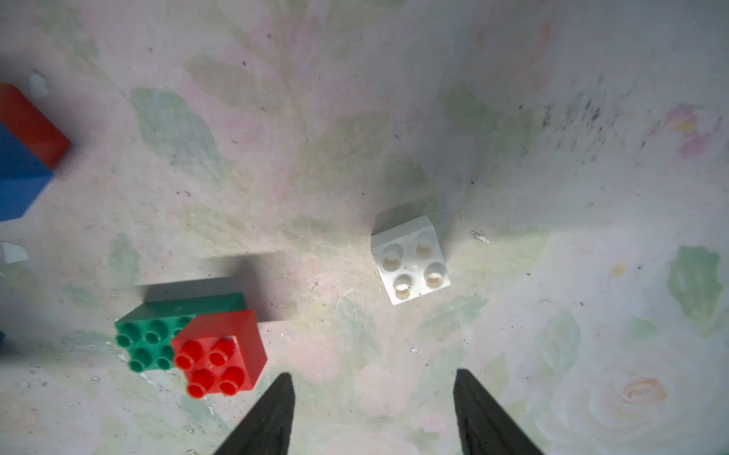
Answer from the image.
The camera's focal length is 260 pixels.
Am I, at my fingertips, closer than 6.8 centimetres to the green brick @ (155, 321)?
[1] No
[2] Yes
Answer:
1
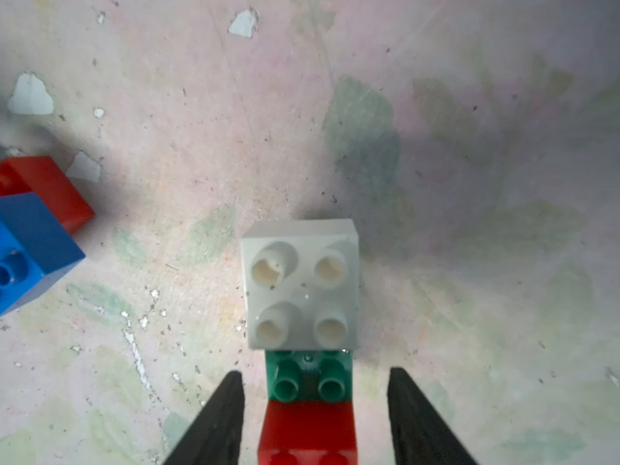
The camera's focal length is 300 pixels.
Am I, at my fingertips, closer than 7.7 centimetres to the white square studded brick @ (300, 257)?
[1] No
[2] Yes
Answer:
2
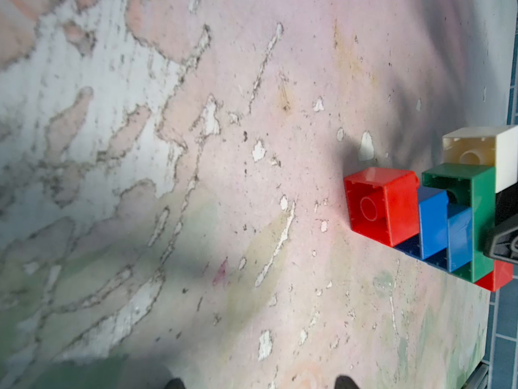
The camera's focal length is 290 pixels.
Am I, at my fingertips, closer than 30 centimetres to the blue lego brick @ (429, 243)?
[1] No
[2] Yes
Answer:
2
